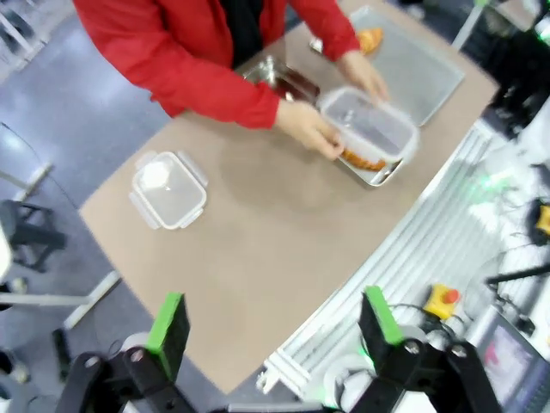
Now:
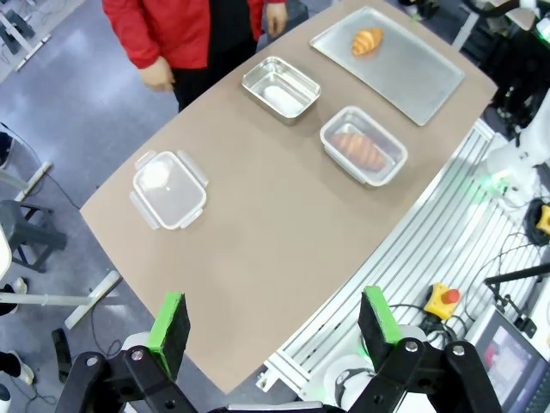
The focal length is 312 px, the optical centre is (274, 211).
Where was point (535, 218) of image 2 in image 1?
[534, 218]
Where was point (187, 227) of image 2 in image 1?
[187, 227]
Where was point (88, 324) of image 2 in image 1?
[89, 324]
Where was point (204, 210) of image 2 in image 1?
[204, 210]
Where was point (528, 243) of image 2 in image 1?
[527, 243]
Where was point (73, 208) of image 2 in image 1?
[72, 209]
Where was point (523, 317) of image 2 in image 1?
[522, 316]
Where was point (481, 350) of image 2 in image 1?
[481, 350]
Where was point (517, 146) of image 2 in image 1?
[515, 145]
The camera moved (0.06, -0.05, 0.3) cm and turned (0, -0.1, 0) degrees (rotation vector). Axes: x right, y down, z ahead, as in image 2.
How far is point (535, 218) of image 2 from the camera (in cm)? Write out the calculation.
Same point in image 1: (534, 218)
Lens distortion: too large to triangulate
Estimated depth ≈ 79.4 cm
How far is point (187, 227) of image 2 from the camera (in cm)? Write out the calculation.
Same point in image 1: (187, 227)
Lens distortion: small
Corrected for the turn = (187, 227) rotated by (0, 0.1, 0) degrees = (188, 227)
Disparity in x = 188 - 187 = 1 px, too small to triangulate
Estimated depth ≈ 70.5 cm
